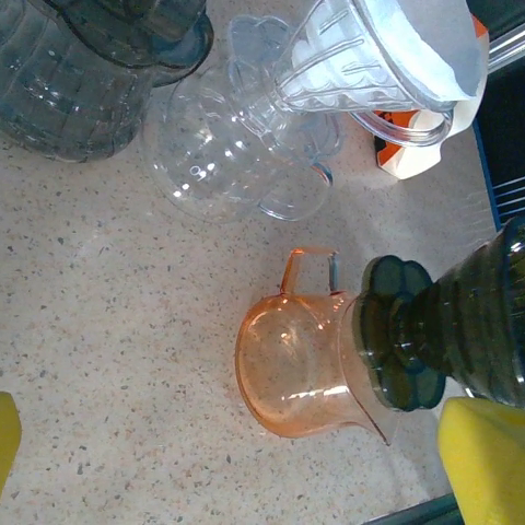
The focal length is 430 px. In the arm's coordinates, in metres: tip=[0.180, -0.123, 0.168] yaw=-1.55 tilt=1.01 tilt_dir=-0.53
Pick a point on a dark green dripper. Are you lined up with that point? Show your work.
Dark green dripper: at (489, 327)
Spot straight below the gripper: (20, 410)
Gap right in the picture ≈ 0.138 m
Gap up in the picture ≈ 0.036 m
Picture right, in the arm's axes = (cos(yaw), sin(yaw)) = (cos(-1.55), sin(-1.55)) = (0.021, -1.000)
Picture up, in the arm's axes = (-sin(yaw), cos(yaw)) = (1.000, 0.021)
Move = gap right * picture right + gap up * picture up = 0.138 * (0.021, -1.000) + 0.036 * (1.000, 0.021) = (0.039, -0.137) m
Target = tip + move = (0.180, -0.123) + (0.039, -0.137) = (0.219, -0.260) m
Length of the move = sqrt(0.039^2 + (-0.137)^2) = 0.142 m
Lined up (within 0.02 m)? 0.142 >= 0.02, so no
